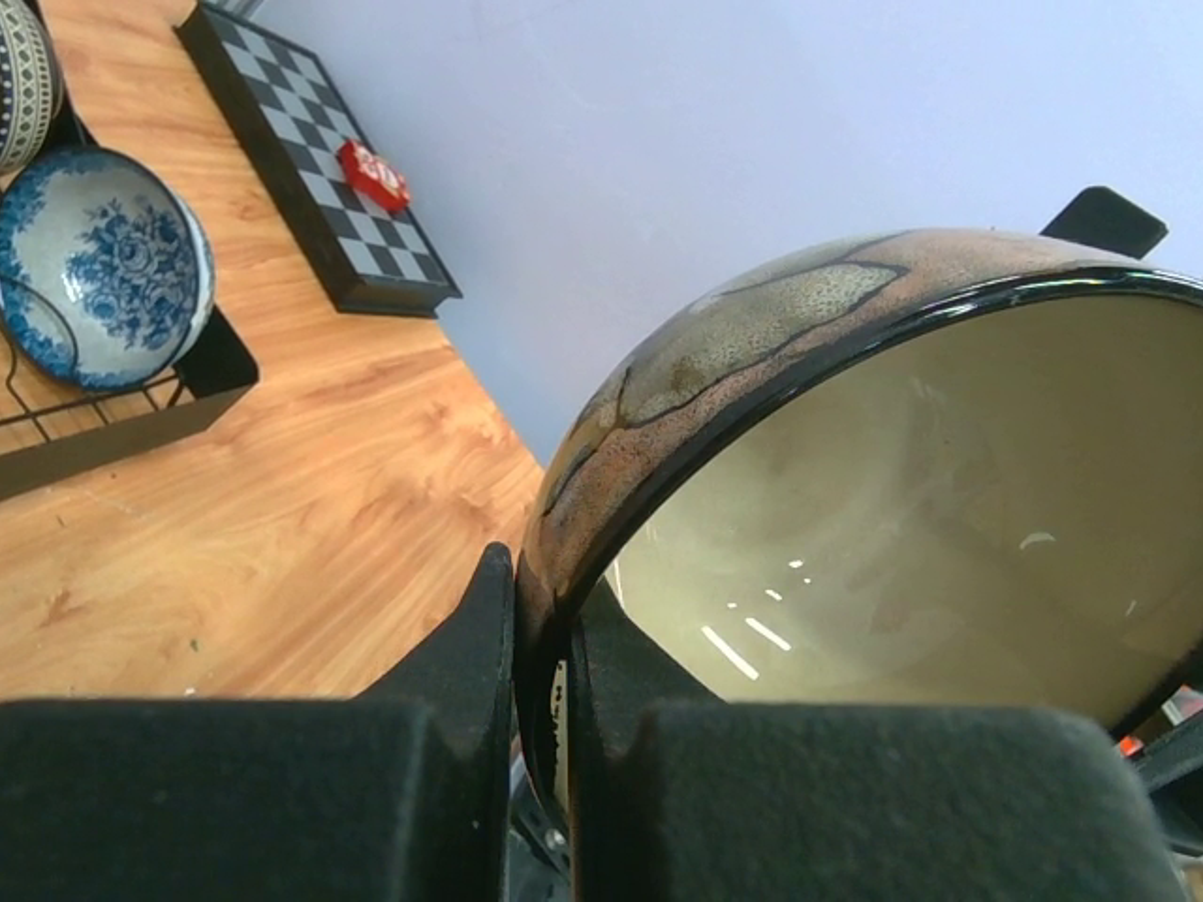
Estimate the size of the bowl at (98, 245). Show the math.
Real span ~ 11.4 cm
Edges: (10, 185), (179, 354)
Apparent span = sqrt((179 - 10)**2 + (354 - 185)**2) = 239 px
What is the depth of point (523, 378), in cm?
85.8
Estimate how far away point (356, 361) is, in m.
0.671
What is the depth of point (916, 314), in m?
0.091
